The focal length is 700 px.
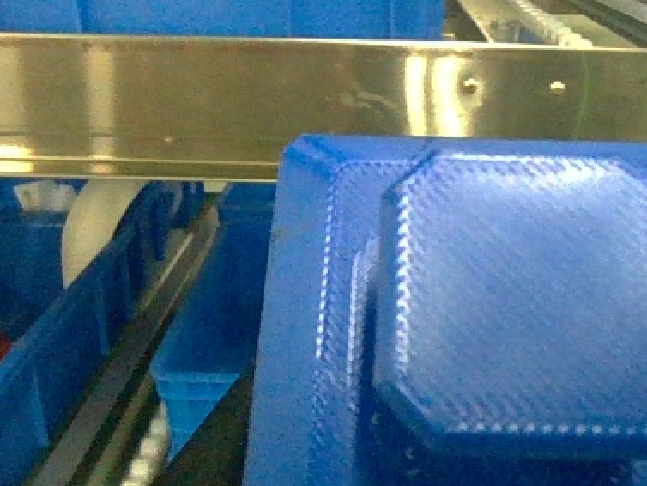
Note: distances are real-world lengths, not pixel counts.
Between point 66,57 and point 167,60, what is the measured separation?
6.2 centimetres

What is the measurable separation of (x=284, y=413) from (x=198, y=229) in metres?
1.41

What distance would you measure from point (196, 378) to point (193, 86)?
40.8 cm

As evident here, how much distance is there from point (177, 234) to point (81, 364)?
470 millimetres

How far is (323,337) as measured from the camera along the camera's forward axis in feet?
0.21

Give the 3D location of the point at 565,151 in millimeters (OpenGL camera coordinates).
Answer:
(23, 9, -64)

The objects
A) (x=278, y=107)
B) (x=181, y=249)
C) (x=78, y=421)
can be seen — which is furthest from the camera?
(x=181, y=249)

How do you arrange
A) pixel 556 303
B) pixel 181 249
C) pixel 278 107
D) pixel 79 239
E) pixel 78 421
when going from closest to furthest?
pixel 556 303, pixel 278 107, pixel 78 421, pixel 79 239, pixel 181 249

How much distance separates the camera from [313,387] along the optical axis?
0.06 meters

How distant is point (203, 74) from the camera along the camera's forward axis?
43.5cm

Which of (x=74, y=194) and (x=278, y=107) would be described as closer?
(x=278, y=107)

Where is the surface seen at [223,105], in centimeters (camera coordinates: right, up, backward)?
(-6.2, 8.7, -44.4)

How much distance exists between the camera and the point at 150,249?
4.121 feet

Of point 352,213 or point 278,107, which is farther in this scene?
point 278,107

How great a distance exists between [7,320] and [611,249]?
1245mm

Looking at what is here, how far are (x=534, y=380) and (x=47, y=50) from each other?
44.3 centimetres

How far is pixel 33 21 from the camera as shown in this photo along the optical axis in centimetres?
45.2

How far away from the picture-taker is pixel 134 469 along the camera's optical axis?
885mm

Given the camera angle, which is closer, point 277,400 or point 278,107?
point 277,400

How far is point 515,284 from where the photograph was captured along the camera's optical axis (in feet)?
0.20

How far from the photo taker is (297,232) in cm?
6.6

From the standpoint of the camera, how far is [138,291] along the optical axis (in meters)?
1.20

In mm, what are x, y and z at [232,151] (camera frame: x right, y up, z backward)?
(-58, 60, -460)
